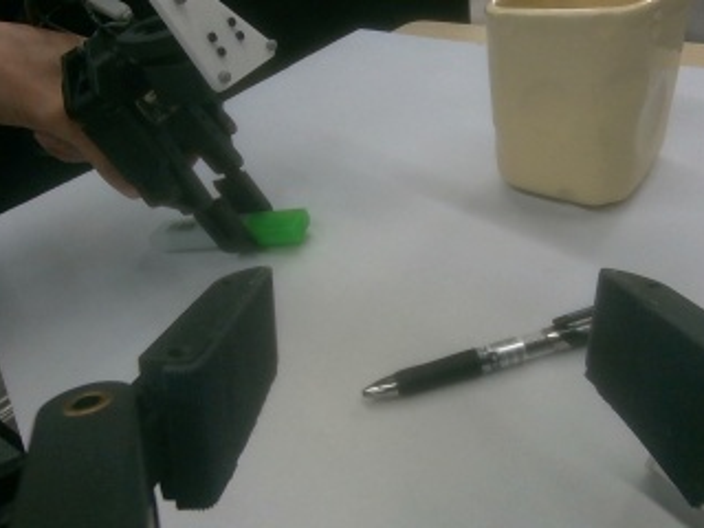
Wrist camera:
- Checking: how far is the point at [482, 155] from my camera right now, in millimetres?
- Approx. 341 mm
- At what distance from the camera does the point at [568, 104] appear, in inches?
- Approx. 9.1 in
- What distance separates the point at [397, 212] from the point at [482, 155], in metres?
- Approx. 0.083 m
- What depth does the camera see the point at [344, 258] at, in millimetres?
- Approx. 296 mm
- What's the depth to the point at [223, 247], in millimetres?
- Approx. 311 mm
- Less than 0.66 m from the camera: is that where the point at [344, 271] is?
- Yes
